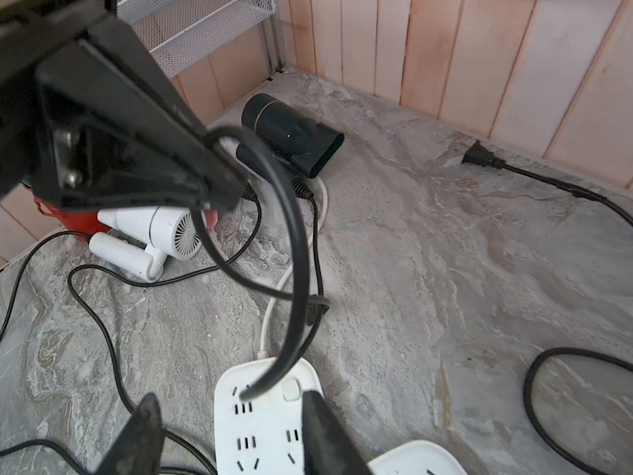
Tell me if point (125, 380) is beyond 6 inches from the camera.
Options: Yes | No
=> Yes
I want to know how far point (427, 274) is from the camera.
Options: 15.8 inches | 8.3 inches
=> 15.8 inches
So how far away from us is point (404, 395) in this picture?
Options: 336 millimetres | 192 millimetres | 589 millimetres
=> 336 millimetres
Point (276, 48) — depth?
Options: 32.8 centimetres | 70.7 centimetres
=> 70.7 centimetres
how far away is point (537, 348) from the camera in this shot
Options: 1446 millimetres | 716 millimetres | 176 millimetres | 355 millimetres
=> 355 millimetres
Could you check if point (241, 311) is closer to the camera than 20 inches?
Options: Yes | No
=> Yes
